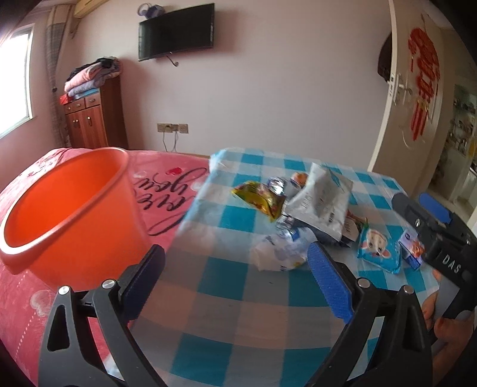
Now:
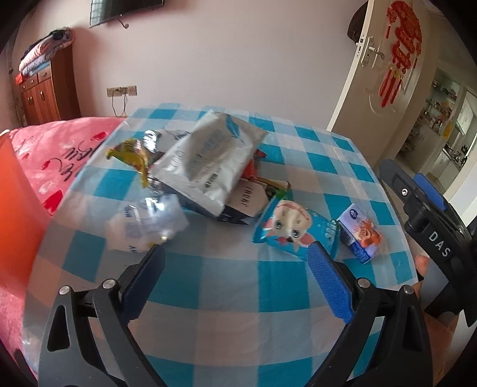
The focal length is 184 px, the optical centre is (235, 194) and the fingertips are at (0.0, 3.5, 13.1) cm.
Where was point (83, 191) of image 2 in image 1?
[205, 223]
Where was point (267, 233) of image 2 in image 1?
[365, 251]
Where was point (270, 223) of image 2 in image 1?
[366, 244]
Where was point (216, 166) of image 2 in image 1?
[332, 207]
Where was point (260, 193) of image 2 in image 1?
[354, 225]
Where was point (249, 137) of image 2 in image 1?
[346, 186]
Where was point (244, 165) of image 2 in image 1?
[346, 206]
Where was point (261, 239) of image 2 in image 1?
[362, 254]
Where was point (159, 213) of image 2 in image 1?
[300, 241]
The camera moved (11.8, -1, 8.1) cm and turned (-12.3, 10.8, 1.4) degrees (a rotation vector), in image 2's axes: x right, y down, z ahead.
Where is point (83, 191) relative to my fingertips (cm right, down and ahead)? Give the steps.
Match in image 1: (205, 223)
Lens distortion: too large to triangulate
Depth by eye ≈ 19.8 cm
Right of the camera ≈ -22.1 cm
Down from the camera ≈ -0.4 cm
From the fingertips = (right, down, depth) − fingertips = (-22.1, -0.4, 19.8) − (0.0, 3.5, 13.1) = (-22.1, -3.9, 6.7) cm
Between the fingers? no
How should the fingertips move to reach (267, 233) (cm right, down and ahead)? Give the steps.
Match in image 1: (365, 251)
Lens distortion: too large to triangulate
Depth by eye ≈ 17.7 cm
Right of the camera = (x − centre x) × depth ÷ focal length = (267 − 235) × 17.7 ÷ 184 = 3.1 cm
Down from the camera = (y − centre y) × depth ÷ focal length = (233 − 194) × 17.7 ÷ 184 = 3.8 cm
From the fingertips = (right, down, depth) − fingertips = (3.1, 3.8, 17.7) − (0.0, 3.5, 13.1) = (3.1, 0.3, 4.6) cm
Between the fingers? no
